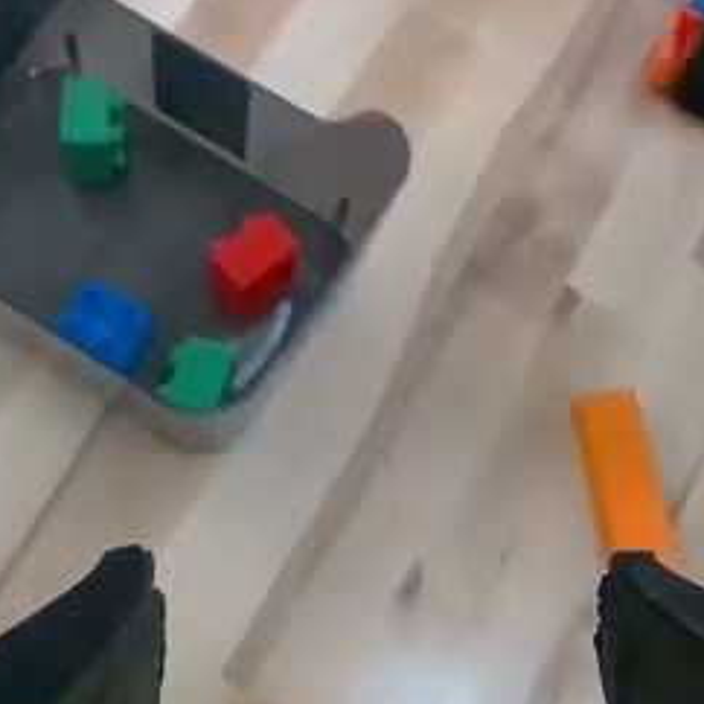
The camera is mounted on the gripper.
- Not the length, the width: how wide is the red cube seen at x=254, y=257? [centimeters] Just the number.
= 4.0
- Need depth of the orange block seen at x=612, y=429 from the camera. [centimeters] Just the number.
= 39.1
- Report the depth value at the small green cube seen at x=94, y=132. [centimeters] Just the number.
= 38.7
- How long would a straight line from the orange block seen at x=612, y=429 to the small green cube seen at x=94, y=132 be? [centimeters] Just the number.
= 24.7
